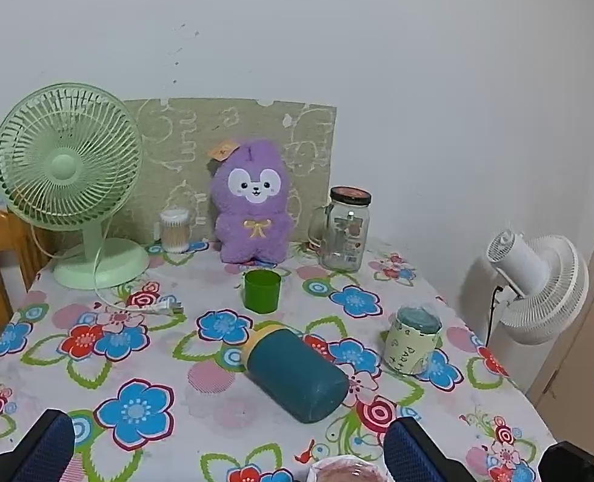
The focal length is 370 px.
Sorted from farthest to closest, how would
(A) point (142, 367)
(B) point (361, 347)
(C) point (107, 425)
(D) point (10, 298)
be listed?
(D) point (10, 298)
(B) point (361, 347)
(A) point (142, 367)
(C) point (107, 425)

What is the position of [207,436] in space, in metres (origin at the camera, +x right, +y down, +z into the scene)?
(-0.082, 0.187, 0.316)

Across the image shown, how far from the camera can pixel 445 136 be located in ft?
2.624

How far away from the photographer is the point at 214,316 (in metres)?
0.504

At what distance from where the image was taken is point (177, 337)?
0.450 m

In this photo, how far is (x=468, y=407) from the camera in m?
0.392

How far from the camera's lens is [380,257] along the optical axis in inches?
30.27

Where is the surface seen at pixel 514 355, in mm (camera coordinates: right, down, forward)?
(833, 375, 1178)

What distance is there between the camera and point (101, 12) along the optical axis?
515 mm

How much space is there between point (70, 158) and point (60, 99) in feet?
0.278

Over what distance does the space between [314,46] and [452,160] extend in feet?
1.335

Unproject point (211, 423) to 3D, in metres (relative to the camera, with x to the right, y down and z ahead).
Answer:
(-0.082, 0.181, 0.331)

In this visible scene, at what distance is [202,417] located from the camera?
13.23 inches

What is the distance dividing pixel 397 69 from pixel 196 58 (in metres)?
0.402

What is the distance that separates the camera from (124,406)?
330mm

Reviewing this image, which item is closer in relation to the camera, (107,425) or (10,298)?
(107,425)

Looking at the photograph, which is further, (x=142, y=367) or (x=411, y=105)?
(x=411, y=105)

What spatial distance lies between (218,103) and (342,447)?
1.944 feet

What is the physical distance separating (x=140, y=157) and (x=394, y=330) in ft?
1.346

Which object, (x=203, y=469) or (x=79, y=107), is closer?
(x=203, y=469)

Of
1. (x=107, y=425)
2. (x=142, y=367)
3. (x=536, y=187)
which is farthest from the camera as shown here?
(x=536, y=187)

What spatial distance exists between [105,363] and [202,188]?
0.407m

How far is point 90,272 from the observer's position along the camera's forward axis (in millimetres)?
539
